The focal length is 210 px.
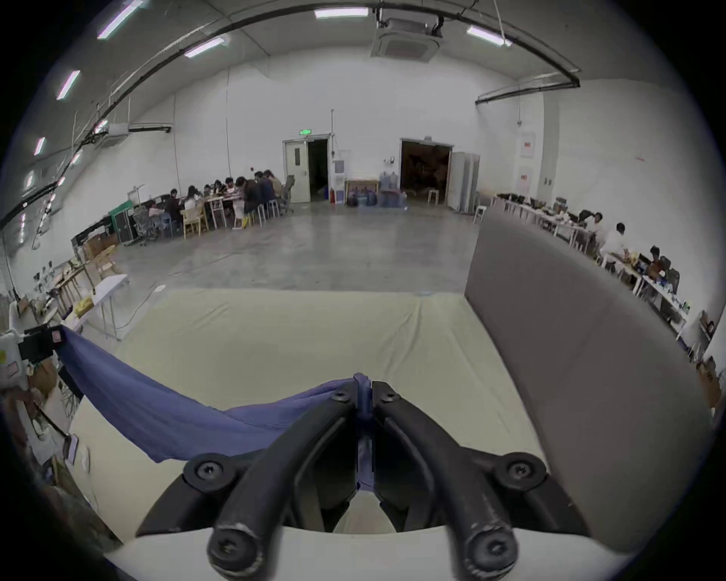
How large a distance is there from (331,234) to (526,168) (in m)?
6.73

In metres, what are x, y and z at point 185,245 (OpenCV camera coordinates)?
(-3.800, -0.964, 3.523)

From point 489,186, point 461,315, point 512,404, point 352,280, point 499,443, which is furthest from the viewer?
point 489,186

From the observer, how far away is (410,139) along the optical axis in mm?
5302

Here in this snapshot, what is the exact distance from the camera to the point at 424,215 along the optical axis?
16.992 feet

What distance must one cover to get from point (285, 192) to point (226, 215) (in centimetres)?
161.1

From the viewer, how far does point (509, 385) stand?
2.019 feet

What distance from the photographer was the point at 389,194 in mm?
5523

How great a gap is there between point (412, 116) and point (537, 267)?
6.76 metres

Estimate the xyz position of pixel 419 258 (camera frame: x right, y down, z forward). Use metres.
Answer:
(0.766, -0.432, 2.847)

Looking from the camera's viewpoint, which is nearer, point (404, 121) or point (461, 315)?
point (461, 315)

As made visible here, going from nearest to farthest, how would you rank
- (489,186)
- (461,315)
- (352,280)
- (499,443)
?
(499,443)
(461,315)
(352,280)
(489,186)

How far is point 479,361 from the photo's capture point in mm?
729

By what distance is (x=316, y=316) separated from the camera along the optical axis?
97.6cm

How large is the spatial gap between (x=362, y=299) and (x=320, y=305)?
0.21 metres

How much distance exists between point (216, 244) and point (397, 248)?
3.33 m

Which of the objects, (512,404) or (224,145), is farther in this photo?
(224,145)

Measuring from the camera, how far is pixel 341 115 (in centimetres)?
486.4

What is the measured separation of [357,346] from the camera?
820 mm

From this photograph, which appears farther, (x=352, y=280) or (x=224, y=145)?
(x=224, y=145)

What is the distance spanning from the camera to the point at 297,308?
1.03 m

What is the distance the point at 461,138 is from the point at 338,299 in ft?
23.25

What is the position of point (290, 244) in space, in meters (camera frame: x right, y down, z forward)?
(-1.162, -0.740, 3.277)
